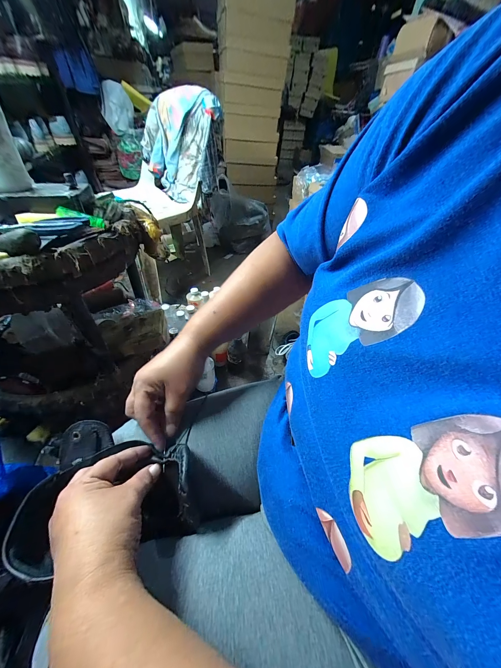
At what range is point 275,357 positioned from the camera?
38.49 inches

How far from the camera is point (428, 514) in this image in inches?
4.00

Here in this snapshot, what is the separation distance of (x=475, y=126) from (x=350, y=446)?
0.627ft

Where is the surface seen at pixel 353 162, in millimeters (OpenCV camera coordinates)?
(88, -146, 207)

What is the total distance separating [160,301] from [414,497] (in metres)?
1.169

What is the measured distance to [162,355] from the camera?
29.2 cm

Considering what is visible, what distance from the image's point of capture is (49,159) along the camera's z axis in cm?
107.5

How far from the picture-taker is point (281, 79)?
144.9 centimetres

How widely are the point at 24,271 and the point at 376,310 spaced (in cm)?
42.3

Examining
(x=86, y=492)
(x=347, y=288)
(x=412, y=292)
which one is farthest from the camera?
(x=86, y=492)

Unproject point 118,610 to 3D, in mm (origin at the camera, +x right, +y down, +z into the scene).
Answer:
(-77, 162, 142)

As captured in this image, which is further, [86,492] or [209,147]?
[209,147]

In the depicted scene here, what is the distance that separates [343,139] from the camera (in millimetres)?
2072

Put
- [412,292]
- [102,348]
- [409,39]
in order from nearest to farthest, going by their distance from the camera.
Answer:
[412,292] → [102,348] → [409,39]

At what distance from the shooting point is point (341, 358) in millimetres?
162

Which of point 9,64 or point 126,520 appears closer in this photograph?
point 126,520

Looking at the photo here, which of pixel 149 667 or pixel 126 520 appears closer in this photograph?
pixel 149 667

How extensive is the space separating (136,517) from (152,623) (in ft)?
0.228

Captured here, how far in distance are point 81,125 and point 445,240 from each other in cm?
184.0

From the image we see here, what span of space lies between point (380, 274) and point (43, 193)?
564mm

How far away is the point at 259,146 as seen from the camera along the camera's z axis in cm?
156.6

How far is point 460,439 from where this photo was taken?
0.345 ft

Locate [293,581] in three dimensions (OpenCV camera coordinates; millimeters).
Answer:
(36, 210, 207)
